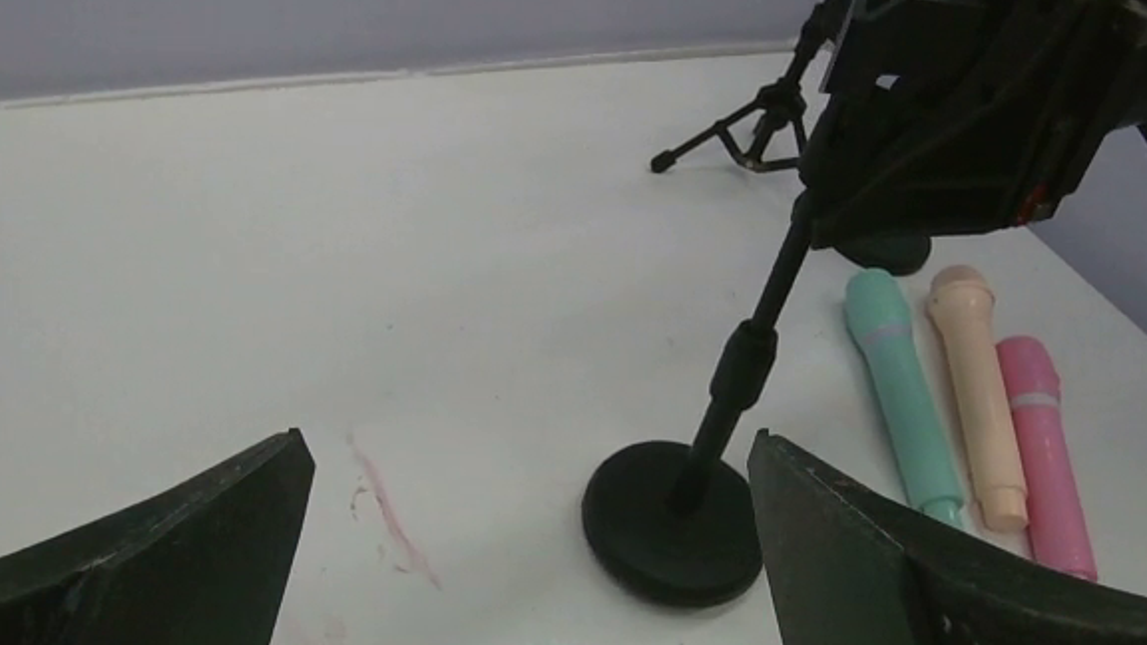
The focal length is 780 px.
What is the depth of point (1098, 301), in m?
0.736
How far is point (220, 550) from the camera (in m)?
0.112
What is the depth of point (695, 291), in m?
0.608
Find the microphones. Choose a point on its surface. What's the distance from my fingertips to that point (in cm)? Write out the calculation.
Where the fingertips would meet: pixel (527, 456), depth ≈ 14.9 cm
Microphones: pixel (907, 393), depth ≈ 54.6 cm
Forward = object depth - fingertip depth = 54.6 - 14.9 = 39.7 cm
Right of the fingertips ≈ 25.0 cm
Down from the fingertips ≈ 0.6 cm
Straight-line distance = √(forward² + right² + down²) = √(39.7² + 25.0² + 0.6²) = 46.9 cm
